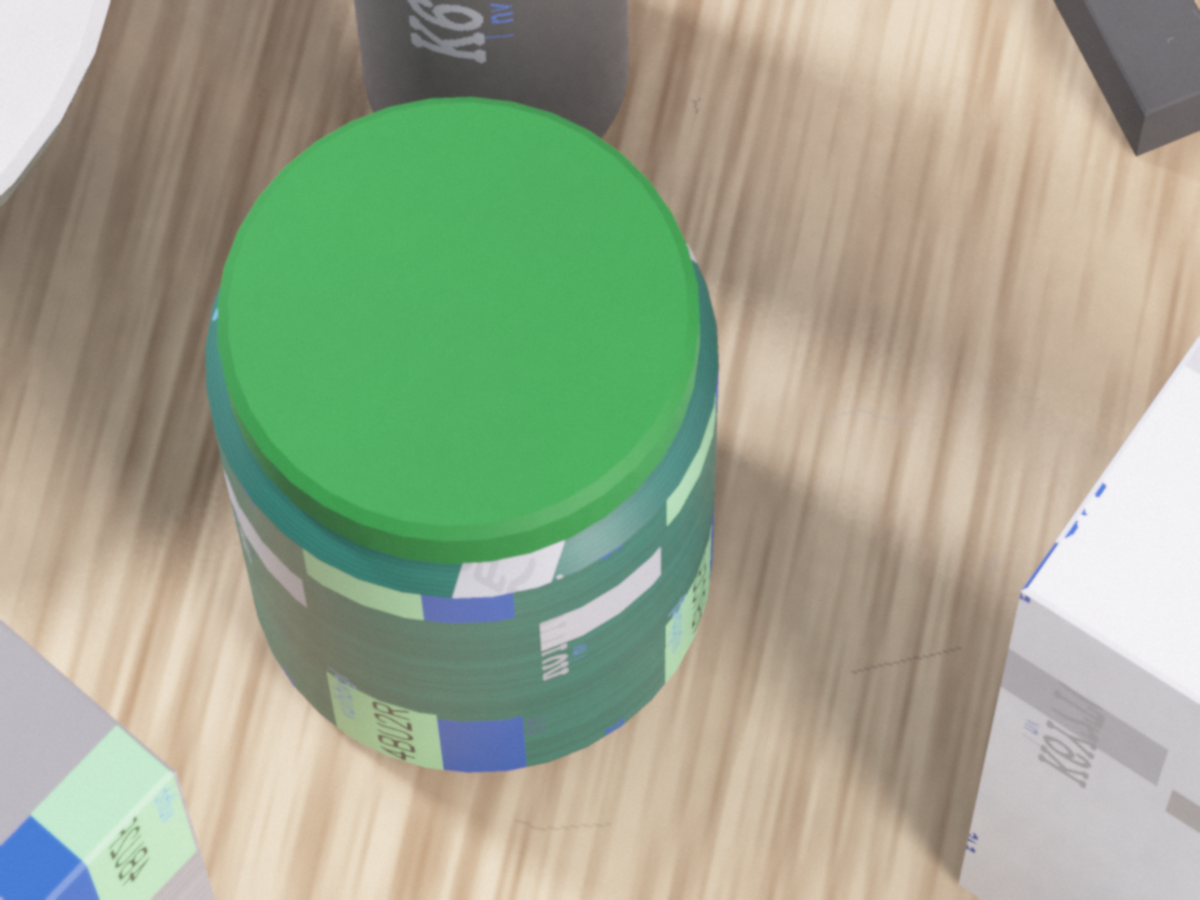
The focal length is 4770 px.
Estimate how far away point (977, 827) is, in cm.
85.8
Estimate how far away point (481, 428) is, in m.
0.797
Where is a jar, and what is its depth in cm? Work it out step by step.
Location: (468, 431)
Endpoints: (216, 435), (716, 435)
Apparent size = 716 - 216 = 500 px
Real size ~ 8.6 cm
Distance from the camera = focal length * real size / apparent size = 4770 * 8.6 / 500 = 82.0 cm
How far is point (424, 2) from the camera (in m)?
0.874
